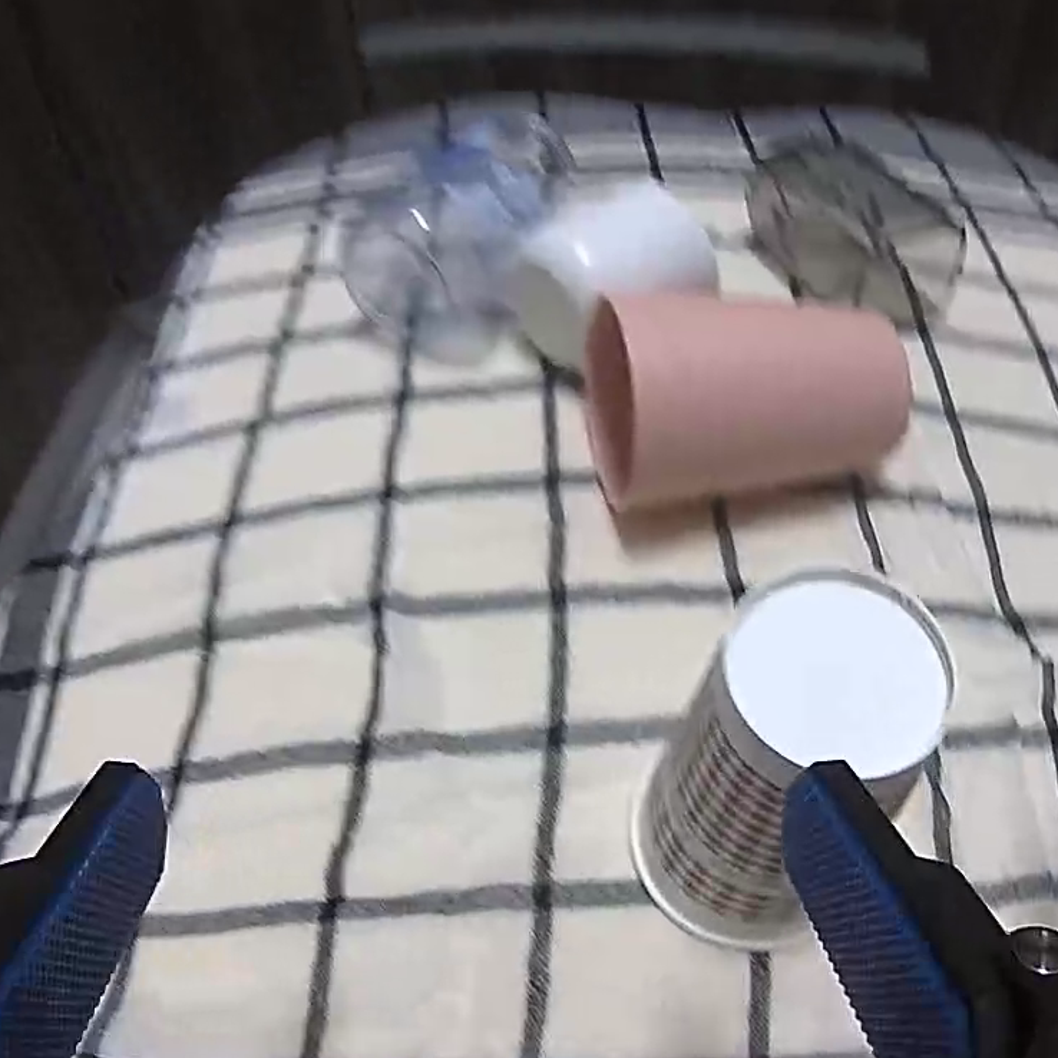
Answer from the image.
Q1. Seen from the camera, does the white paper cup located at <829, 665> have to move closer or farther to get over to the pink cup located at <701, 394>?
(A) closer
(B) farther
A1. (B)

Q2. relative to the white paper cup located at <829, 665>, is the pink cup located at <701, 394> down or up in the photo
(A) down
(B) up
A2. (B)

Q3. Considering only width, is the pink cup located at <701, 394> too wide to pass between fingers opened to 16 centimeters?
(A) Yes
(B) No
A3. (B)

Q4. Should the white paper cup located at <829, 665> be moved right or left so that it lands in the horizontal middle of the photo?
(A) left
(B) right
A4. (A)

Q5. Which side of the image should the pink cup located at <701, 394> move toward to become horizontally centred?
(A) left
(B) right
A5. (A)

